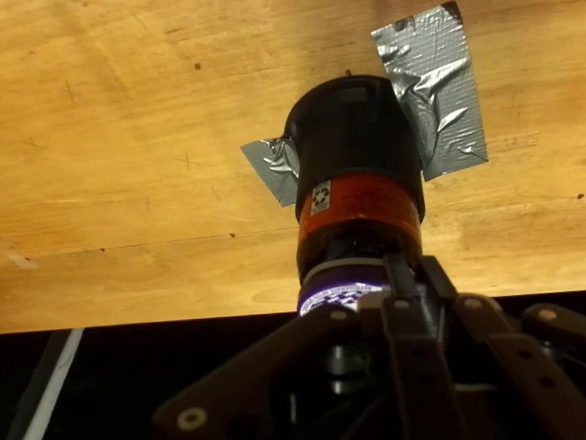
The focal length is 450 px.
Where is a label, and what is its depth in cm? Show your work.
Pixel: (356, 196)
Edge pixels: (303, 207), (416, 208)
Apparent size = sqrt((416 - 303)^2 + (208 - 207)^2) = 113 px
True size: about 6.3 cm
Depth = focal length * true size / apparent size = 450 * 6.3 / 113 = 25.1 cm
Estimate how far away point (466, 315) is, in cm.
12.4
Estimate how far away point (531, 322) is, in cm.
12.0
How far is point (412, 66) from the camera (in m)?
0.27
